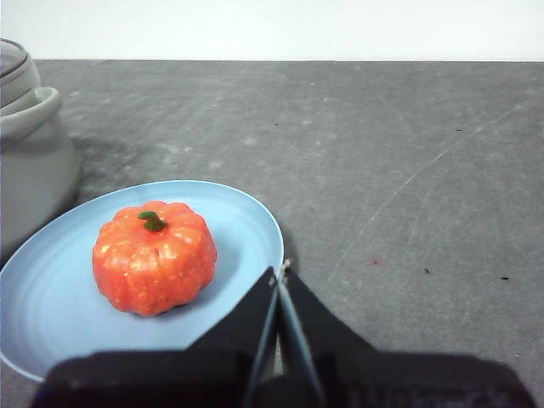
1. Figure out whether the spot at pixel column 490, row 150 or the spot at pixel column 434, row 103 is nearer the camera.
spot at pixel column 490, row 150
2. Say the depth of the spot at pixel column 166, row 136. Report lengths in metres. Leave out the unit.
0.498
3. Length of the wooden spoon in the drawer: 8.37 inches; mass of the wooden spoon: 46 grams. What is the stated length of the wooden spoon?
8.37 inches
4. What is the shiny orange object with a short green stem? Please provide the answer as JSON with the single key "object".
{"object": "pumpkin"}
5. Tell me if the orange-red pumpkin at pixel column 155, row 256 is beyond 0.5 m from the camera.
nope
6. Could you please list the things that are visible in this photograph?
The photograph shows a small orange pumpkin, a light blue plate, part of a pale grey pot-like vessel, a grey tabletop and a dark gripper.
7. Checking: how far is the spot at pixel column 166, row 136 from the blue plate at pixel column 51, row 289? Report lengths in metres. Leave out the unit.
0.262
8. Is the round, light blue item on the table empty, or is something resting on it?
It is not empty, as one object is resting on it.
